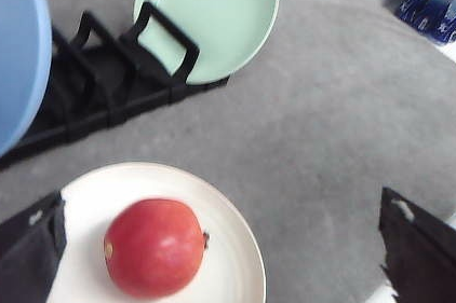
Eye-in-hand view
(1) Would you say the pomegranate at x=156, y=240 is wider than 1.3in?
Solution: yes
